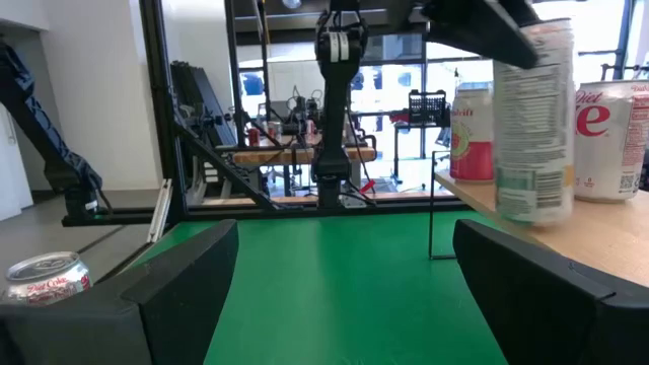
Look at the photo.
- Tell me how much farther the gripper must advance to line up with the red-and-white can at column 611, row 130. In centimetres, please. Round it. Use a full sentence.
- The along-axis distance from the fingertips to the red-and-white can at column 611, row 130 works out to 22 centimetres.
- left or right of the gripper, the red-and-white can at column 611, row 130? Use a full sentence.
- With respect to the fingers, the red-and-white can at column 611, row 130 is located on the right.
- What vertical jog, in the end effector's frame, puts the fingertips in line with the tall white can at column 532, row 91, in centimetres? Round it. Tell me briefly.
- Move the gripper 3 centimetres up.
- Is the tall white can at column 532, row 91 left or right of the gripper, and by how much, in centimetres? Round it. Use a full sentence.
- For the fingers to line up with the tall white can at column 532, row 91, the hand should shift 14 centimetres to the right.
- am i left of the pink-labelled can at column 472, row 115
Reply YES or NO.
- YES
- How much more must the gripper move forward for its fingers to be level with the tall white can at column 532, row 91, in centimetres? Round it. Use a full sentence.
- Along the gripper's pointing direction, the tall white can at column 532, row 91 lies ahead of the fingertips by 14 centimetres.
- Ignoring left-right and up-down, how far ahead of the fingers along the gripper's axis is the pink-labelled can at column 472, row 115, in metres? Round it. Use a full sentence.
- Looking down the gripper's axis, the fingertips are behind the pink-labelled can at column 472, row 115 by 0.33 metres.
